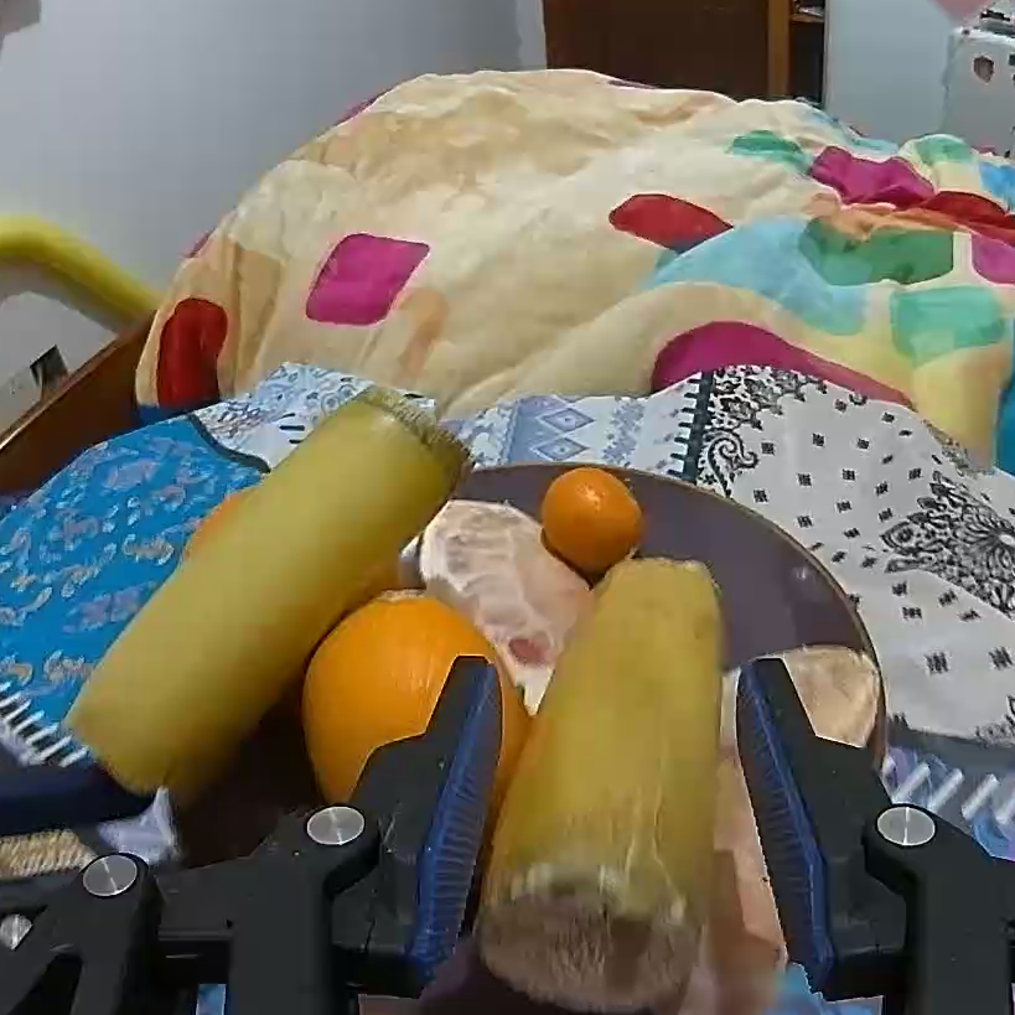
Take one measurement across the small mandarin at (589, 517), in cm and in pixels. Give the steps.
Physical span ≈ 3.1 cm
Edge pixels: (553, 554), (624, 483)
Span in the image = √((624 - 553)² + (554 - 483)²) = 100 px
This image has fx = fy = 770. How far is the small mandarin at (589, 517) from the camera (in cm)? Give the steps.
Distance from the camera = focal length × physical span / span in the image = 770 × 3.1 / 100 = 23.9 cm
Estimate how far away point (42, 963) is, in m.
0.050
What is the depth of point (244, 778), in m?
0.182
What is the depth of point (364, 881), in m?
0.072
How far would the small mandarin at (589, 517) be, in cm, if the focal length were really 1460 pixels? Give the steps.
Distance from the camera = focal length × physical span / span in the image = 1460 × 3.1 / 100 = 45.3 cm
